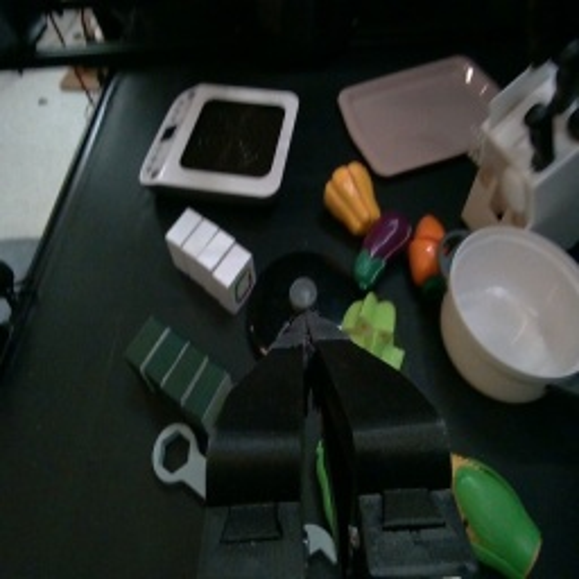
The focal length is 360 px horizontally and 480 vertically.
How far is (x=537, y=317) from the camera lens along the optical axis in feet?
1.056

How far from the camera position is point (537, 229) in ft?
1.125

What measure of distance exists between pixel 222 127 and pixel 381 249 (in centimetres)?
24.7

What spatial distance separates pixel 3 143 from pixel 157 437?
174.8 cm

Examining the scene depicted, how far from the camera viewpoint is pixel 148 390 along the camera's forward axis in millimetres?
335

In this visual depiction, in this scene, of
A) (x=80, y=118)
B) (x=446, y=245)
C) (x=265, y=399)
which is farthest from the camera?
(x=80, y=118)

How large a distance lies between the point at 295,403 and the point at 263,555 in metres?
0.026

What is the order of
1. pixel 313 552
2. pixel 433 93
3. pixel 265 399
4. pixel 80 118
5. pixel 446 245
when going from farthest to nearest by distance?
pixel 80 118 → pixel 433 93 → pixel 446 245 → pixel 313 552 → pixel 265 399

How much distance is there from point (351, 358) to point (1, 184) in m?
1.771

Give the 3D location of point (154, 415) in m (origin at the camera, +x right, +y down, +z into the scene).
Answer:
(-0.124, 0.087, 0.323)

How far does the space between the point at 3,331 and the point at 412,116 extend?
0.536m

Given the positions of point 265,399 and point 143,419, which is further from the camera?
point 143,419

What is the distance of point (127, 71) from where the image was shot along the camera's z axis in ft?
2.059

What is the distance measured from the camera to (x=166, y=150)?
452 mm

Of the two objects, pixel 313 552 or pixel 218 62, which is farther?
pixel 218 62

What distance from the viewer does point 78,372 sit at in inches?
13.60

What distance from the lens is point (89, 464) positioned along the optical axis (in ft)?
0.990

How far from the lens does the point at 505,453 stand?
0.303 m

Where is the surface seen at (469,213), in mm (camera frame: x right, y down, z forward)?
(204, -64, 404)

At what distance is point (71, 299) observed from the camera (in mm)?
388

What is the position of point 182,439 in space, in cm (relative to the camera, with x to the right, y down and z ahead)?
(-9.6, 10.0, 31.1)

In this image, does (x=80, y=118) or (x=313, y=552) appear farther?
(x=80, y=118)

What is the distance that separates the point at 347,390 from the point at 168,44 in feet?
2.123
